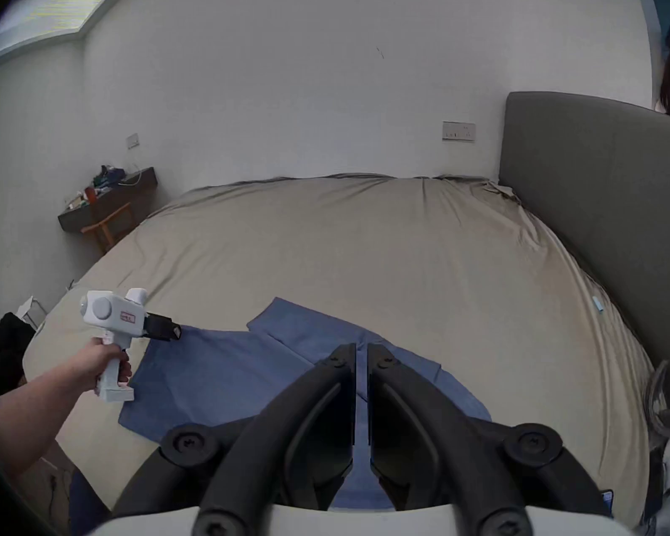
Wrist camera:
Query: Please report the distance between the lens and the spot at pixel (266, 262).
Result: Approx. 66.5 centimeters.
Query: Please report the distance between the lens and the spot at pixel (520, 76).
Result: Approx. 67.2 centimeters.
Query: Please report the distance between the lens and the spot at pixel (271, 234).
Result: Approx. 78.5 centimeters.
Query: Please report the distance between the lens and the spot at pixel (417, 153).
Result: Approx. 108.2 centimeters.
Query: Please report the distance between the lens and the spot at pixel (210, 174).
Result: Approx. 133.5 centimeters.
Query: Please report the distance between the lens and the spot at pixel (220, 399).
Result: Approx. 34.6 centimeters.
